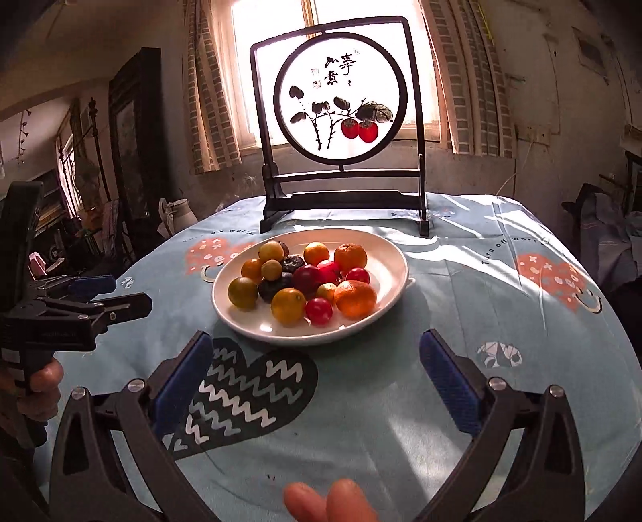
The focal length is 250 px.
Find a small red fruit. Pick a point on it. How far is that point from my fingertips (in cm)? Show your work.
Where the fingertips would meet: pixel (320, 330), depth ~ 12.9 cm
Small red fruit: pixel (317, 308), depth ~ 25.1 cm
Forward = object depth - fingertip depth = 25.1 - 12.9 = 12.2 cm
Right of the fingertips ~ -0.2 cm
Down from the fingertips ~ 1.2 cm
Total distance = sqrt(forward**2 + right**2 + down**2) = sqrt(12.2**2 + (-0.2)**2 + 1.2**2) = 12.3 cm
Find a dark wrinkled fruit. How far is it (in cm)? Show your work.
Pixel: (268, 288)
Opposite edges: (260, 296), (291, 274)
Span in pixels = sqrt((291 - 260)**2 + (296 - 274)**2) = 38 px
Physical span ~ 4.8 cm
Distance = focal length * physical span / span in pixels = 250 * 4.8 / 38 = 31.6 cm
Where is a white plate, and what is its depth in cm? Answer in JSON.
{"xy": [386, 265], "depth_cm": 33.3}
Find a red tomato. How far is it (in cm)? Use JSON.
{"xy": [357, 274], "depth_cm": 28.9}
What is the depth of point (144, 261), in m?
0.458
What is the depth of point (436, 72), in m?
0.633
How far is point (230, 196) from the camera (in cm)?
120.5
